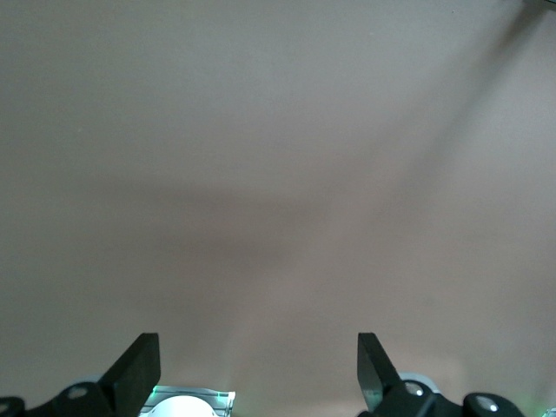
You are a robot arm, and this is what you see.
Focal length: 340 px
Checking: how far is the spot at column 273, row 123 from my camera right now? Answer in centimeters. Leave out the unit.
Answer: 59.0
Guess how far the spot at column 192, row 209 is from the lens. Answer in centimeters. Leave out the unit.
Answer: 61.0
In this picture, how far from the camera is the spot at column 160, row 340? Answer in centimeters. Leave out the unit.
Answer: 66.8
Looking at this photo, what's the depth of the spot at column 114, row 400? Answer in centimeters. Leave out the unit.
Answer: 11.3
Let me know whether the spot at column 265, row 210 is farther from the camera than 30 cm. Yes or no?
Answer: yes
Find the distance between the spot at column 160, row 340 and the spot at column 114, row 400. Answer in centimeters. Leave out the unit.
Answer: 61.6
